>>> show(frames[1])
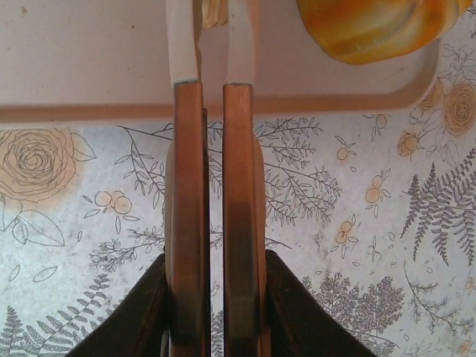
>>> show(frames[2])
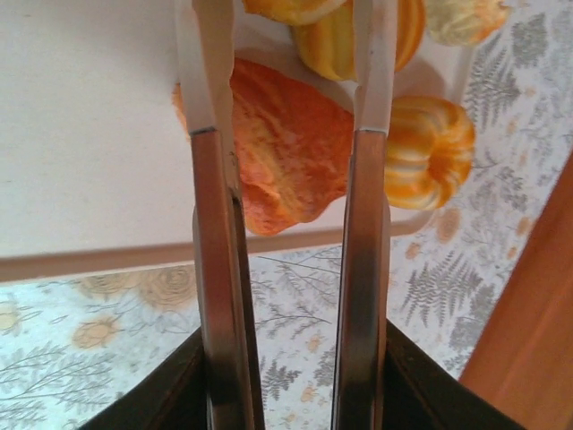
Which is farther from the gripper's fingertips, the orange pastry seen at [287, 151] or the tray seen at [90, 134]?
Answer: tray
